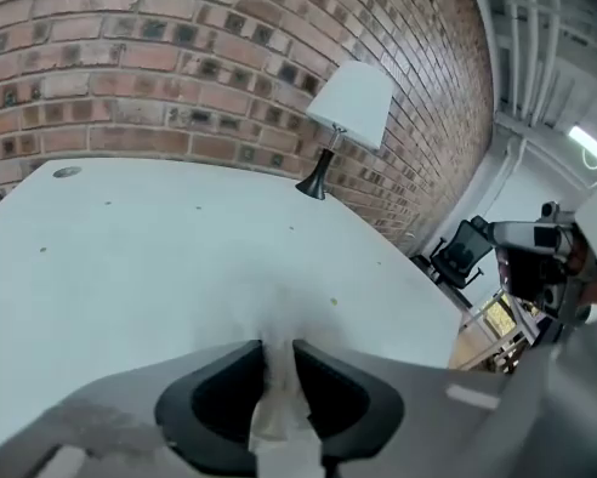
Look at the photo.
Query: I need to know: is the spot at pixel (223, 176) over 20 cm from the camera?
Result: yes
Query: which is deeper the spot at pixel (152, 149) or the spot at pixel (268, 316)
Result: the spot at pixel (152, 149)
Query: Work out whether the spot at pixel (143, 180) or the spot at pixel (210, 345) is the more distant one.
Result: the spot at pixel (143, 180)
Query: Looking at this photo, what's the depth of the spot at pixel (362, 311)? In cm, please.
Result: around 22.0 cm
Query: Not the pixel distance, the real one: how far is the spot at pixel (210, 345) from the spot at pixel (362, 311)? In cm, please.
Result: around 18.0 cm
Query: What is the distance between the camera and the spot at pixel (238, 123)? In cm, please.
Result: around 41.1 cm
